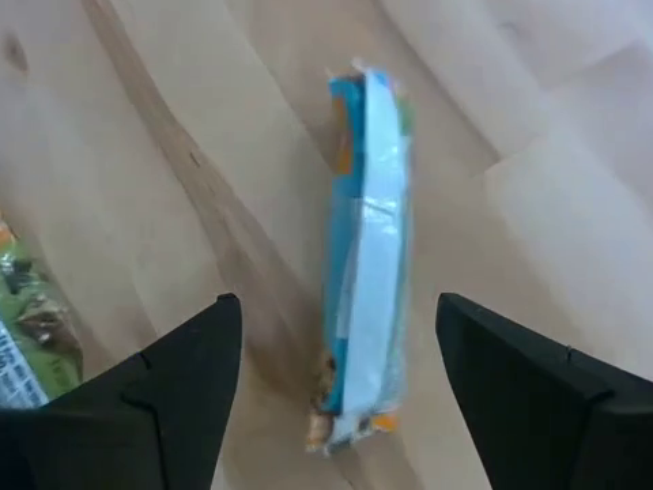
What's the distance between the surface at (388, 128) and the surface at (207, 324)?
9.0 centimetres
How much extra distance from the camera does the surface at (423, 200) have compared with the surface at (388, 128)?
2.5 centimetres
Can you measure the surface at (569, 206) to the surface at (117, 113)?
18.1 centimetres
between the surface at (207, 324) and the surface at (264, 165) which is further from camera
the surface at (264, 165)
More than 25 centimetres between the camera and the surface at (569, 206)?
no
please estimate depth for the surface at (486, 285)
16.1 centimetres
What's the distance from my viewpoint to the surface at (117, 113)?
18.0 centimetres
